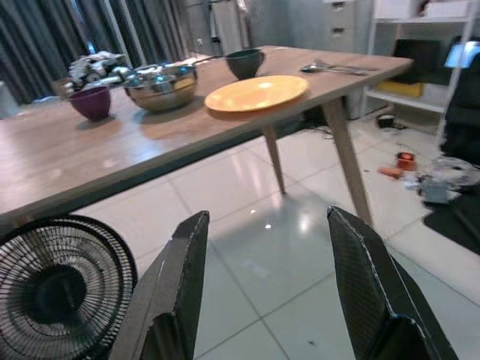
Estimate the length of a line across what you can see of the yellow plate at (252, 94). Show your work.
Physical span ≈ 20.8 cm
Endpoints: (204, 102), (307, 85)
Apparent span = √((307 − 204)² + (102 − 85)²) = 104 px
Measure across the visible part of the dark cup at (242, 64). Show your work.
Physical span ≈ 8.9 cm
Endpoints: (230, 68), (264, 59)
Apparent span = √((264 − 230)² + (68 − 59)²) = 35 px
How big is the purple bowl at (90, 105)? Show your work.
Physical span ≈ 7.8 cm
Endpoints: (75, 109), (110, 101)
Apparent span = √((110 − 75)² + (109 − 101)²) = 36 px
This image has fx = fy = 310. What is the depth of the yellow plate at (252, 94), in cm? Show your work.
Distance = focal length × physical span ÷ apparent span = 310 × 20.8 ÷ 104 = 62.0 cm
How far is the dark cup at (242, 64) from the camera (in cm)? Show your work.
Distance = focal length × physical span ÷ apparent span = 310 × 8.9 ÷ 35 = 78.8 cm
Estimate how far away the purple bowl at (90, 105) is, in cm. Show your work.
Distance = focal length × physical span ÷ apparent span = 310 × 7.8 ÷ 36 = 67.2 cm
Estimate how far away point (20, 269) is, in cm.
59.3
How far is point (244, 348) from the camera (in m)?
0.897
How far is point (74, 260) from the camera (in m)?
0.648
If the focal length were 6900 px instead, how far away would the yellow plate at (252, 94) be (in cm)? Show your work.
Distance = focal length × physical span ÷ apparent span = 6900 × 20.8 ÷ 104 = 1380.0 cm
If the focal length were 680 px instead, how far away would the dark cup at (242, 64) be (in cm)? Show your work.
Distance = focal length × physical span ÷ apparent span = 680 × 8.9 ÷ 35 = 172.9 cm
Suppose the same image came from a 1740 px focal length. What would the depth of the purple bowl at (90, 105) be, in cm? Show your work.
Distance = focal length × physical span ÷ apparent span = 1740 × 7.8 ÷ 36 = 377.0 cm
